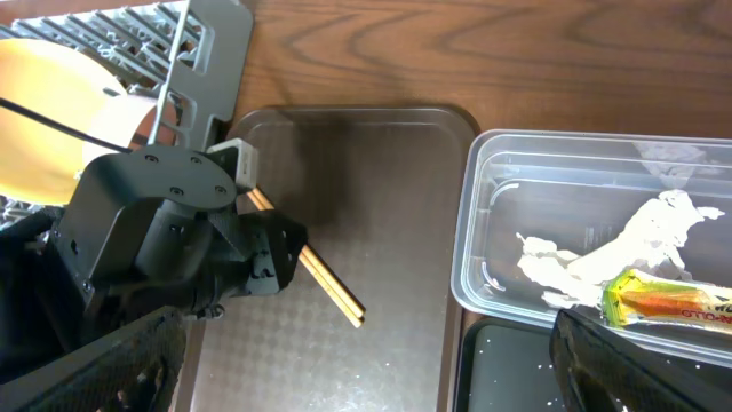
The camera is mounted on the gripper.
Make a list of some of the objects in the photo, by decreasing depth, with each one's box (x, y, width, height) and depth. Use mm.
gray dish rack: [0, 0, 254, 230], 422 mm
yellow plate: [0, 39, 126, 166], 413 mm
dark gray tray: [184, 108, 291, 303], 397 mm
clear plastic bin: [452, 130, 280, 237], 335 mm
dark gray tray: [454, 318, 278, 94], 326 mm
crumpled white tissue: [517, 190, 207, 118], 290 mm
yellow snack wrapper: [602, 269, 130, 65], 279 mm

